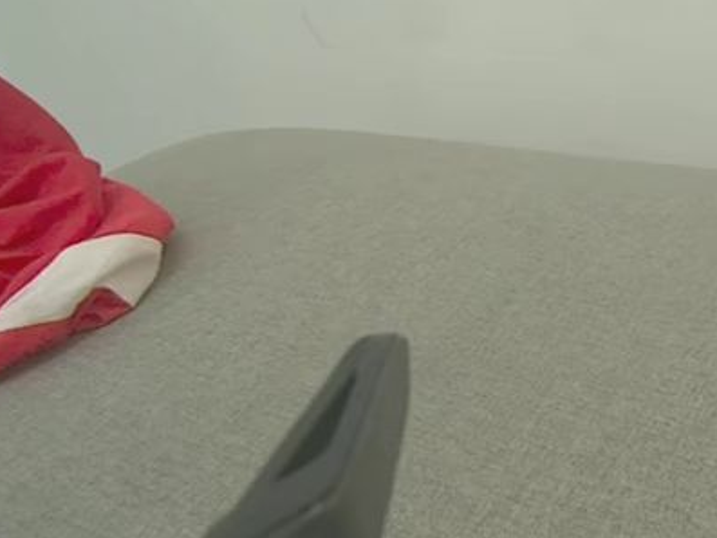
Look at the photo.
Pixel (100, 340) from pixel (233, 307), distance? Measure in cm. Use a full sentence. The distance from pixel (100, 340) to pixel (233, 307) is 6.0 cm.
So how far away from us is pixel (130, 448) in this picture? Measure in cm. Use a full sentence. Pixel (130, 448) is at a depth of 35.1 cm.
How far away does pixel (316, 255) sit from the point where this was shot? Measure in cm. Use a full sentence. The scene depth at pixel (316, 255) is 44.2 cm.
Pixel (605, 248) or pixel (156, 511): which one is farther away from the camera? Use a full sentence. Of pixel (605, 248) and pixel (156, 511), the camera is farther from pixel (605, 248).
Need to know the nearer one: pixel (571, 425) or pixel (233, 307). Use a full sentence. Of pixel (571, 425) and pixel (233, 307), nearest the camera position is pixel (571, 425).
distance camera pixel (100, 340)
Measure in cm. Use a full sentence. Relative to the camera, pixel (100, 340) sits at a depth of 43.1 cm.
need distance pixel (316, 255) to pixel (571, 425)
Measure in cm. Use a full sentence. The direct distance between pixel (316, 255) and pixel (571, 425) works out to 19.2 cm.
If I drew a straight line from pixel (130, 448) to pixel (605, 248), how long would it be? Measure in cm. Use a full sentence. The actual distance between pixel (130, 448) and pixel (605, 248) is close to 20.0 cm.
